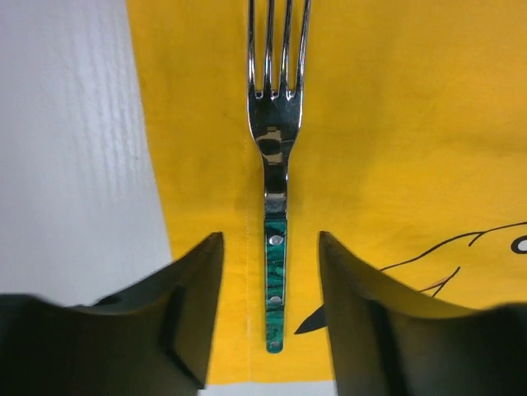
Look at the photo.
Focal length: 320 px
* **side shift to align with the green-handled steel fork at [276, 165]:** 0.1 inches to the right.
* **range to the green-handled steel fork at [276, 165]:** 6.0 inches.
